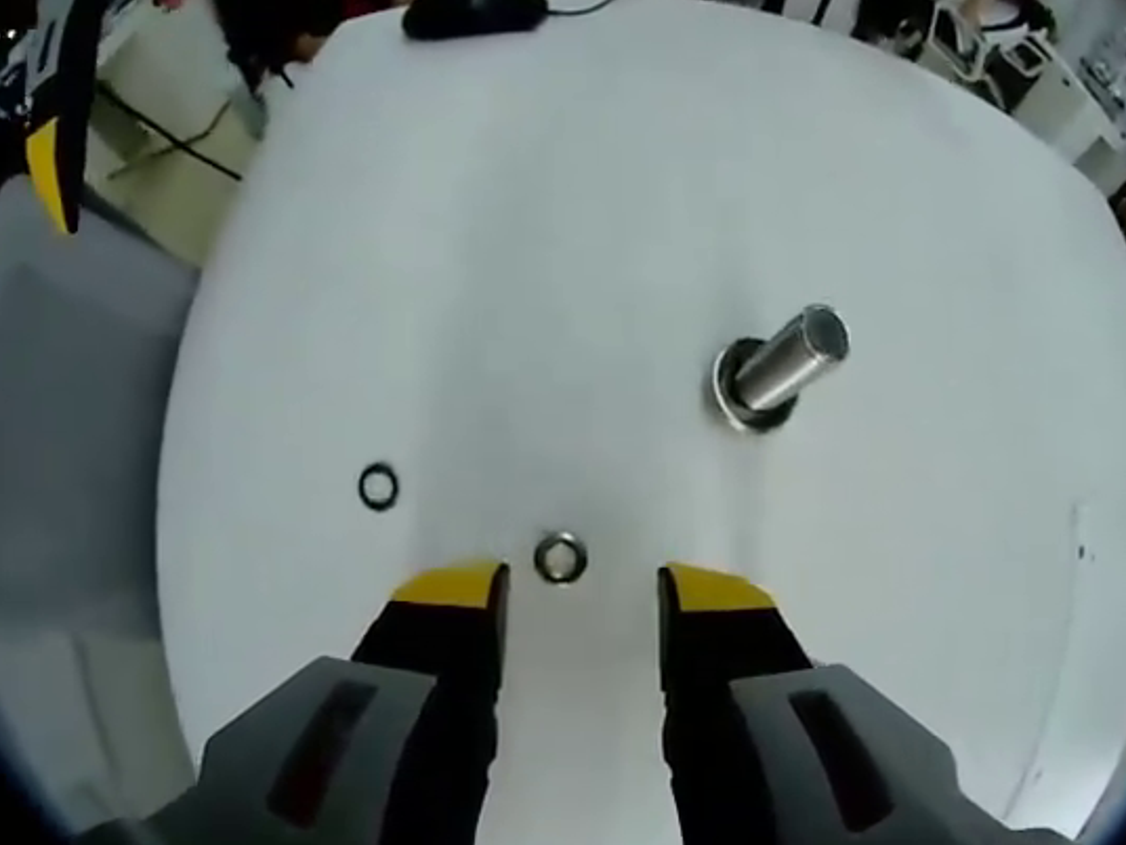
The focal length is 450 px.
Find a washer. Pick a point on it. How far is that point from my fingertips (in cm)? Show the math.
Where the fingertips would meet: at (576, 580), depth ≈ 12.5 cm
Washer: at (559, 558), depth ≈ 14.7 cm
Forward = object depth - fingertip depth = 14.7 - 12.5 = 2.2 cm
Right of the fingertips ≈ -0.5 cm
Down from the fingertips ≈ 0.1 cm
Distance = √(forward² + right² + down²) = √(2.2² + (-0.5)² + 0.1²) = 2.3 cm
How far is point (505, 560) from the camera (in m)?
0.15
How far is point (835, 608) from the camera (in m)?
0.14
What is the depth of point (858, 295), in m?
0.18
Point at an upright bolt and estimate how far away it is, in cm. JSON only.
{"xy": [784, 368], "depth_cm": 11.5}
